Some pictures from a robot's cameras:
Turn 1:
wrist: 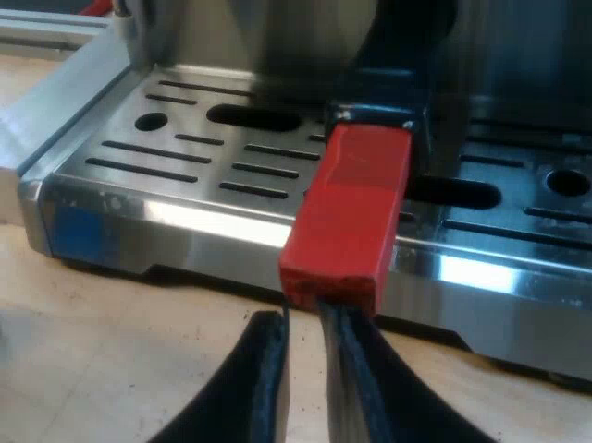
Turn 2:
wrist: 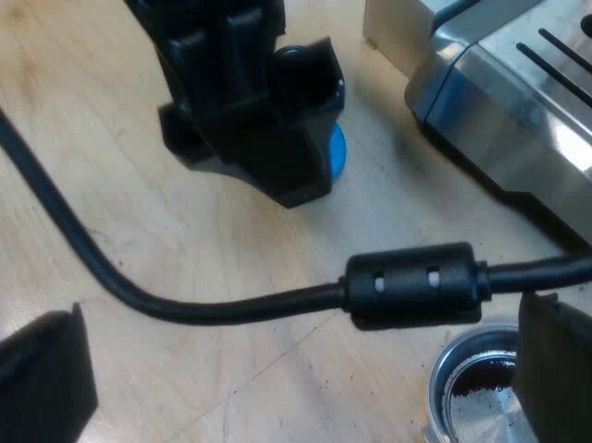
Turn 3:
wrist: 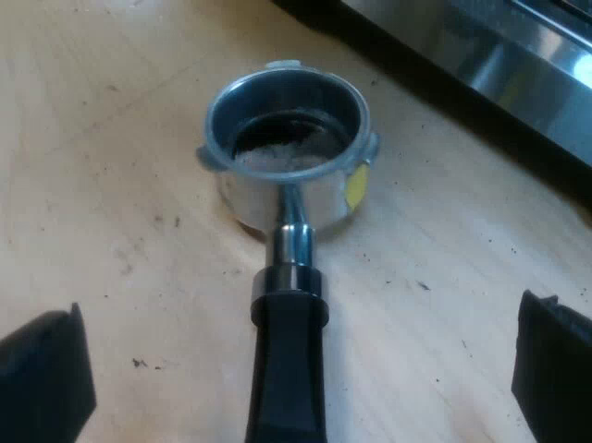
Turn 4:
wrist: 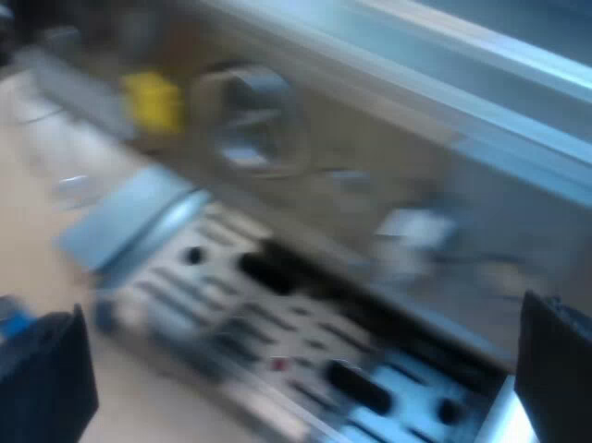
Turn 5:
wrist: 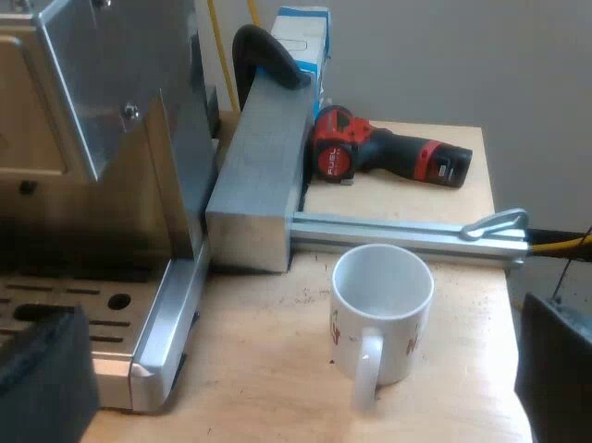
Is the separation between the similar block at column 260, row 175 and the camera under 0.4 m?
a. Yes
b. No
b. No
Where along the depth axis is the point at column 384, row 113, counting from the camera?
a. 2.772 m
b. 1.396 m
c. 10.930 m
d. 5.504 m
b. 1.396 m
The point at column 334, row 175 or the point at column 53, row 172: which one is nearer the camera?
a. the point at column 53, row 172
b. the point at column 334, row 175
a. the point at column 53, row 172
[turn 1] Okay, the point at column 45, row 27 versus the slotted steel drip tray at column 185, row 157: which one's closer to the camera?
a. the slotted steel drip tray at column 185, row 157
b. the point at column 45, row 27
a. the slotted steel drip tray at column 185, row 157
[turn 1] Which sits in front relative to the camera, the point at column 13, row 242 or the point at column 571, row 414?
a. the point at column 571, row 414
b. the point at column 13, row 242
a. the point at column 571, row 414
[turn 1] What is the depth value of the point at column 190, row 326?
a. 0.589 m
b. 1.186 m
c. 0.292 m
c. 0.292 m
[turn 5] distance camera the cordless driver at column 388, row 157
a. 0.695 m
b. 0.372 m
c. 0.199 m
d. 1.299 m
a. 0.695 m
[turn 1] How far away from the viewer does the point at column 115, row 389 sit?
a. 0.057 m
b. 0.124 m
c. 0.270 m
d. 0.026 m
c. 0.270 m
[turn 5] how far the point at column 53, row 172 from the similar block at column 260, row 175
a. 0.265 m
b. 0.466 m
a. 0.265 m
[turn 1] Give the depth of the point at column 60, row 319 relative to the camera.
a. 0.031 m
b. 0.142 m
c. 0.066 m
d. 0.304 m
d. 0.304 m
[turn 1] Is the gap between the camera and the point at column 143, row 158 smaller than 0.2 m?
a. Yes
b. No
b. No
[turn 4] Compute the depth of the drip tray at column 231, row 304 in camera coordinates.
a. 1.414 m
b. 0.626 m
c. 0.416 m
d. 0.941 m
c. 0.416 m
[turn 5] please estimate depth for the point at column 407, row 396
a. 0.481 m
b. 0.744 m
a. 0.481 m
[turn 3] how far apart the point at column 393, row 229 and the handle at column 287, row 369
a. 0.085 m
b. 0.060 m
a. 0.085 m
